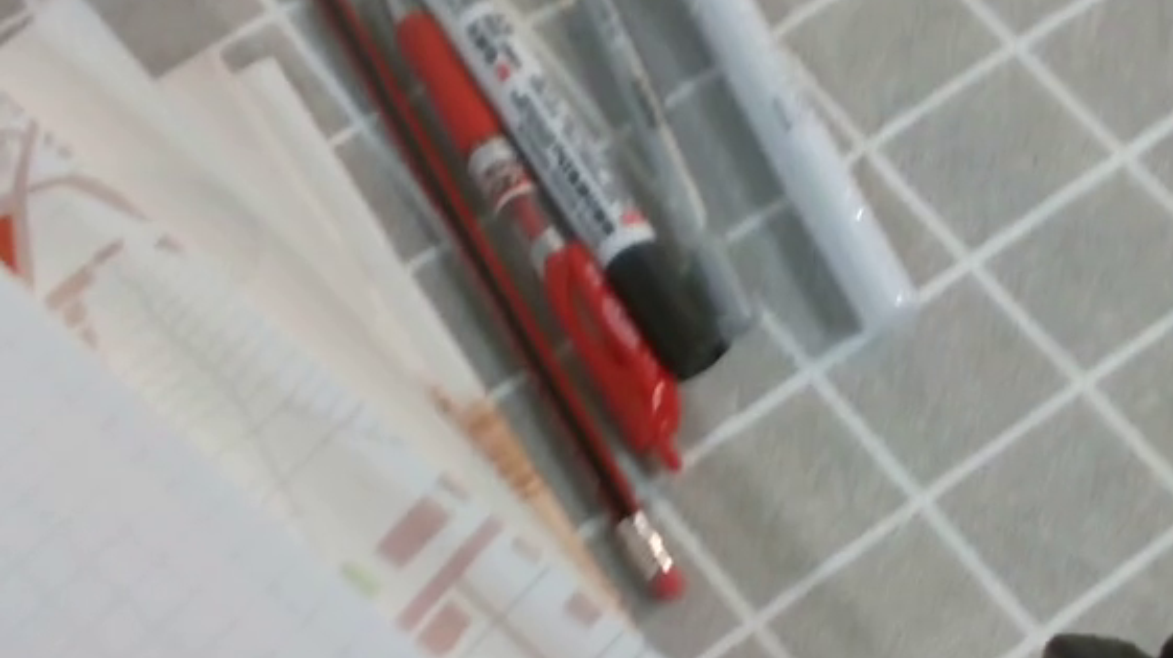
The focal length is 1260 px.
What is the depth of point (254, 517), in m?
0.231
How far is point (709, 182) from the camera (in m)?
0.305
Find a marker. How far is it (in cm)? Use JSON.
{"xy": [672, 312], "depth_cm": 28.7}
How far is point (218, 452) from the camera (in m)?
0.240
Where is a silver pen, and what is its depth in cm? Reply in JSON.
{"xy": [680, 197], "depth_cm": 29.9}
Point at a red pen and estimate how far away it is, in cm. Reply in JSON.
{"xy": [638, 391], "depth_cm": 28.5}
